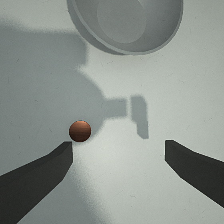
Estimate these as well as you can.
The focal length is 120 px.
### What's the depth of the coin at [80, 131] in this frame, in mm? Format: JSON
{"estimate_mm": 139}

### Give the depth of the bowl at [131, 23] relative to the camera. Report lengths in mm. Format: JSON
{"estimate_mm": 149}

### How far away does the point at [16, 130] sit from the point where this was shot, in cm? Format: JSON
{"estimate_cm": 12.8}

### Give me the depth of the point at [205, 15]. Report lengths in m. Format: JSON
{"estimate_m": 0.176}

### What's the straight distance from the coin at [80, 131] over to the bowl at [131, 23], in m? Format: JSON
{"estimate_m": 0.142}

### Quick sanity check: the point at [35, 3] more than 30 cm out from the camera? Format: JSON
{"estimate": false}

